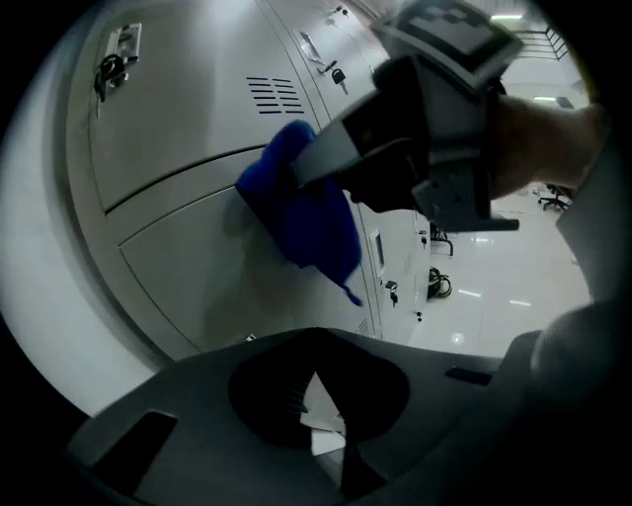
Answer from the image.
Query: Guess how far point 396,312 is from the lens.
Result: Approx. 45.4 centimeters.
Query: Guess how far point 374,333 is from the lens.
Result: Approx. 36.1 centimeters.
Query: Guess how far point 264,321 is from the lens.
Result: Approx. 15.9 centimeters.
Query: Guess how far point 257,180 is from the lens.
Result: Approx. 12.5 centimeters.
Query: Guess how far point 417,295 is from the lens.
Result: Approx. 63.7 centimeters.
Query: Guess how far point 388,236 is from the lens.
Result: Approx. 33.3 centimeters.
